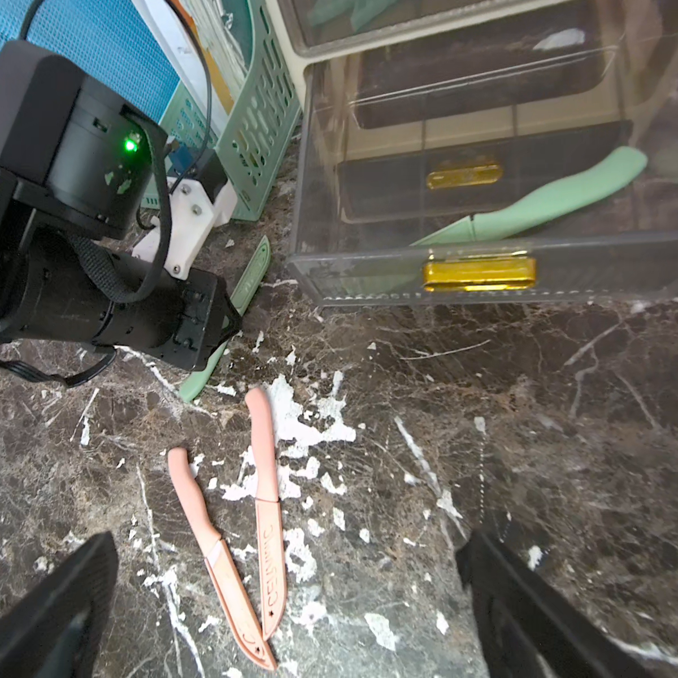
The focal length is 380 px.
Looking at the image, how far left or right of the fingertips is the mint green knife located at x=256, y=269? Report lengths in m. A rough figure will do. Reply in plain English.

The left-right offset of the mint green knife located at x=256, y=269 with respect to the end effector is 0.03 m to the left.

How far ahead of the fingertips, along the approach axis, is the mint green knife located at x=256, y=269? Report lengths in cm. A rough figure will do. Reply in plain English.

Along where the gripper points, the separation between its tips and the mint green knife located at x=256, y=269 is 30 cm.

